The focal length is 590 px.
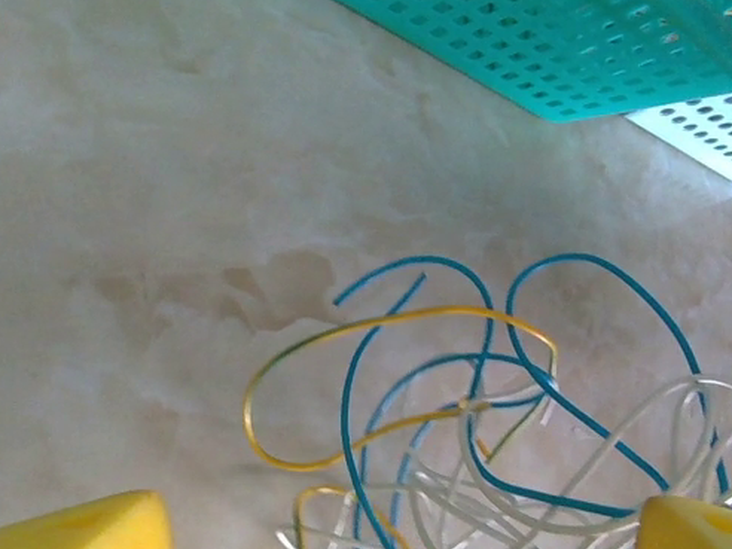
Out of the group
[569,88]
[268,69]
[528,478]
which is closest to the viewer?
[268,69]

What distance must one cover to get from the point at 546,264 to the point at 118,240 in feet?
0.63

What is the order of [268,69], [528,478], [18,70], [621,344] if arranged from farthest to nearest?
[621,344]
[528,478]
[268,69]
[18,70]

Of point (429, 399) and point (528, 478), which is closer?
point (429, 399)

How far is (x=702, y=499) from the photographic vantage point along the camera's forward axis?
32.0cm

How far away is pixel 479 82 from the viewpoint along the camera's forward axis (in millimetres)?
274

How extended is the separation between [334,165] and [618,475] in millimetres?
201

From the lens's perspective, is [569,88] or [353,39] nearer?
[353,39]

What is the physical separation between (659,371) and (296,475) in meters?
0.23

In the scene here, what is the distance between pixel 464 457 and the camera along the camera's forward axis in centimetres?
21.9

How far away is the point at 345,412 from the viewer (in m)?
0.19

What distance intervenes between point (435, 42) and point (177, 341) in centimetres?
16.2

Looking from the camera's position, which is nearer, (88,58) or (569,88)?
(88,58)

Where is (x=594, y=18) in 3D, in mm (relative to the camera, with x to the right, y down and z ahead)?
(80, -90, 206)

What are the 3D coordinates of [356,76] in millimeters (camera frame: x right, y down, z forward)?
(-4, -77, 234)

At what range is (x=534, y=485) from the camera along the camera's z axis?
23.7 centimetres

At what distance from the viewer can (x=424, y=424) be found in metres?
0.21

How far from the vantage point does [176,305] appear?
17.1 centimetres

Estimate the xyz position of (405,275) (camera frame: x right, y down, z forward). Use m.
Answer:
(0.015, 0.001, 0.224)

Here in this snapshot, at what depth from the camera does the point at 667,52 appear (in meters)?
0.22

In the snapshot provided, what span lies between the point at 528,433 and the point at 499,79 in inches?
6.24

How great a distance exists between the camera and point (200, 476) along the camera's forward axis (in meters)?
0.16
